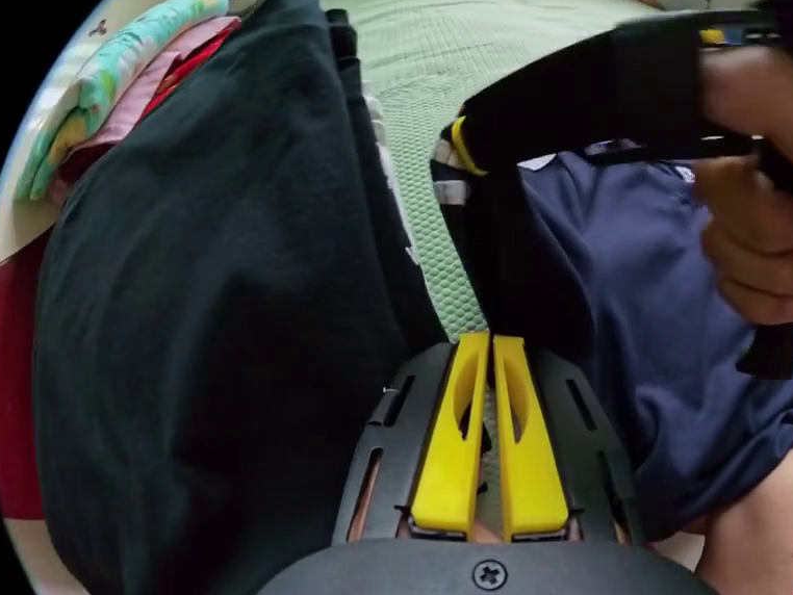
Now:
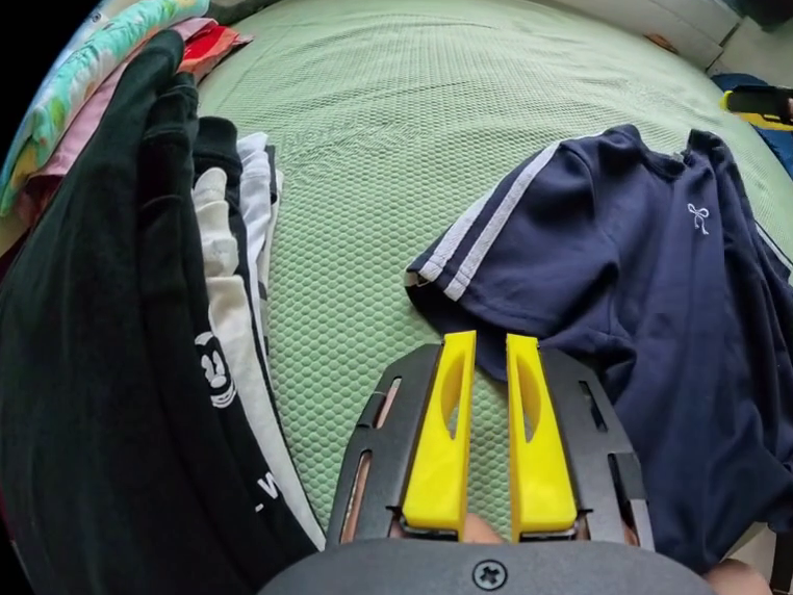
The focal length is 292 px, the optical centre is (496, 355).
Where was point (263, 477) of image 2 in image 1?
[406, 245]
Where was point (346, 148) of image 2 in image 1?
[414, 89]
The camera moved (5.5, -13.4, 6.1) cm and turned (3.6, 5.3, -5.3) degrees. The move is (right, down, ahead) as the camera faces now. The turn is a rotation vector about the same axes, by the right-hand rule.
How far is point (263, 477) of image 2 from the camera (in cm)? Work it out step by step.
Same point in image 1: (406, 245)
Lens distortion: too large to triangulate
Depth: about 11.9 cm
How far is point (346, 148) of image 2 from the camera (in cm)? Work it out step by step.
Same point in image 1: (414, 89)
Lens distortion: too large to triangulate
Depth: about 24.6 cm
